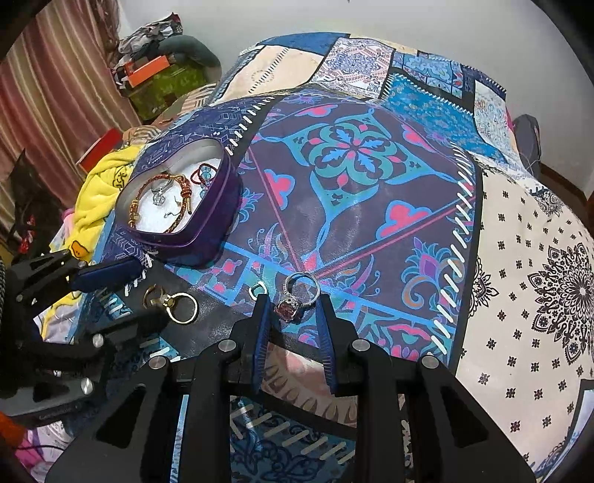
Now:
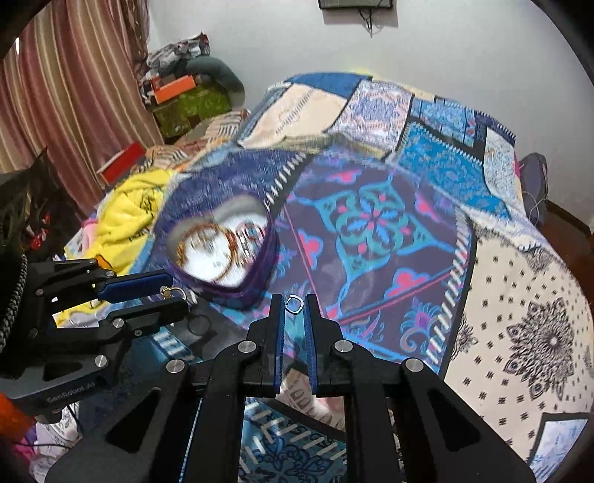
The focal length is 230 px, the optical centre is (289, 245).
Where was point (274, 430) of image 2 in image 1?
[243, 422]
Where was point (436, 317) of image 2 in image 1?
[445, 261]
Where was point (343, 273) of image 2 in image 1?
[321, 210]
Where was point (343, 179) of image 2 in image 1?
[316, 113]
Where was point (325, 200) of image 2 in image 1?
[295, 135]
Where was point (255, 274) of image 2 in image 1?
[207, 217]
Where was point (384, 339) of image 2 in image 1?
[381, 292]
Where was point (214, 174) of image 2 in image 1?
[176, 132]
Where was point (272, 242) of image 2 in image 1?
[231, 183]
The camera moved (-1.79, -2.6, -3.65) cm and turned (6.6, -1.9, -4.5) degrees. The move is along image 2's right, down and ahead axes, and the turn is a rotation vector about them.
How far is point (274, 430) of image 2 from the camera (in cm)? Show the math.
Match in image 1: (243, 422)
Lens distortion: too large to triangulate
Estimated depth ≈ 11.5 cm
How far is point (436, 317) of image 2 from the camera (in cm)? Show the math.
Match in image 1: (445, 261)
Lens distortion: too large to triangulate
Estimated depth ≈ 15.0 cm
